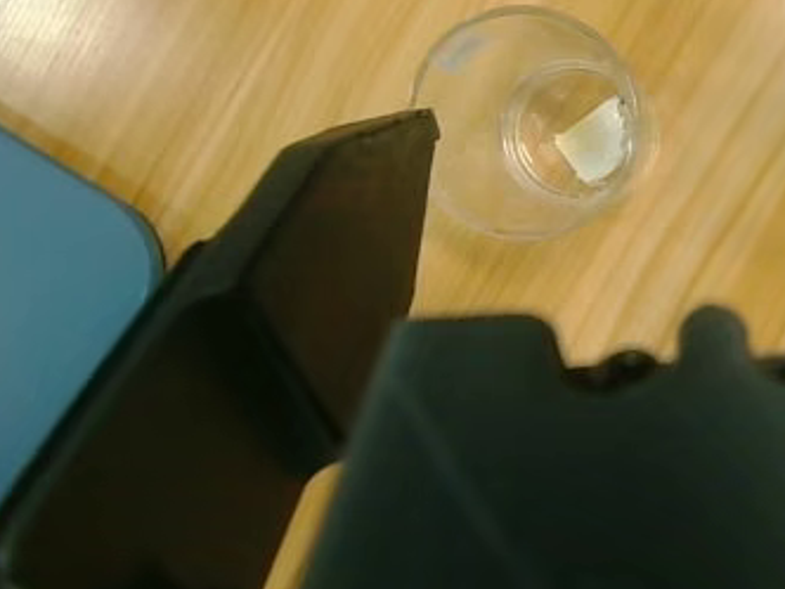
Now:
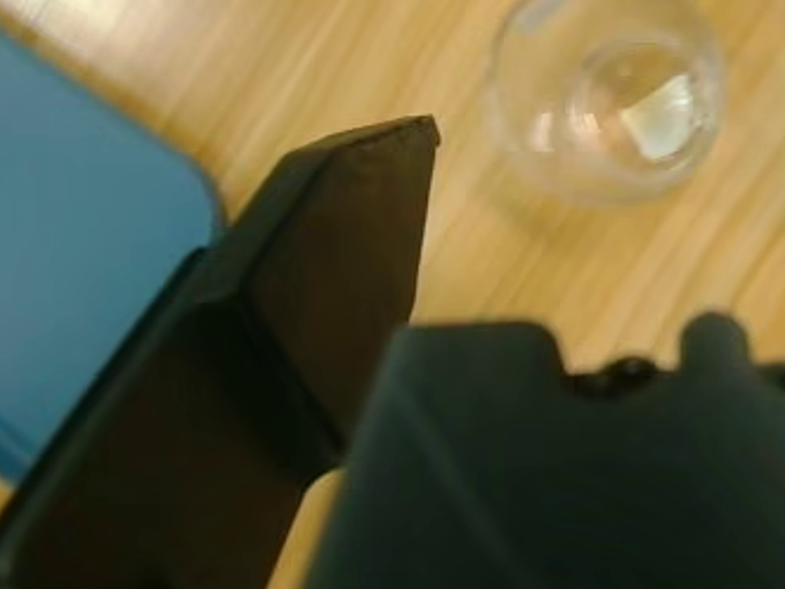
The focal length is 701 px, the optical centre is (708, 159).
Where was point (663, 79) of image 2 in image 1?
[595, 102]
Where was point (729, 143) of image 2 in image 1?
[663, 160]
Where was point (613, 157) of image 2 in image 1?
[548, 181]
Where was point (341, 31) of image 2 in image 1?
[274, 67]
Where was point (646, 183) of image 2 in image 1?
[582, 206]
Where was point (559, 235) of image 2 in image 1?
[500, 259]
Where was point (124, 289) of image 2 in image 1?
[67, 334]
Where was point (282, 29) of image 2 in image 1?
[215, 68]
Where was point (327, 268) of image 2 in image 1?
on the gripper
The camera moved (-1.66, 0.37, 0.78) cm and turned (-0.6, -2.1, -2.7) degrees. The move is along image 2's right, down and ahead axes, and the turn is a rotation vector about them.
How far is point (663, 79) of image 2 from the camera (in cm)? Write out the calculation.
Same point in image 1: (595, 102)
Lens distortion: small
Corrected for the turn = (595, 102) rotated by (0.6, 2.1, 2.7) degrees = (624, 90)
Disparity in x = 624 − 663 = -39 px
Pixels from centre = 624 − 708 = -84 px
Depth = (focal length × move right − pixels from centre × move ahead) / disparity = (701 × (-1.66) − (-84) × 0.78) / (-39) = (-1163.66 − (-65.52)) / (-39) = -1098.14 / (-39) = 28.2 cm
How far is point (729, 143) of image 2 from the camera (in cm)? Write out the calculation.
Same point in image 1: (663, 160)
Lens distortion: small
Corrected for the turn = (663, 160) rotated by (0.6, 2.1, 2.7) degrees = (689, 151)
Disparity in x = 689 − 729 = -40 px
Pixels from centre = 689 − 708 = -19 px
Depth = (focal length × move right − pixels from centre × move ahead) / disparity = (701 × (-1.66) − (-19) × 0.78) / (-40) = (-1163.66 − (-14.82)) / (-40) = -1148.84 / (-40) = 28.7 cm
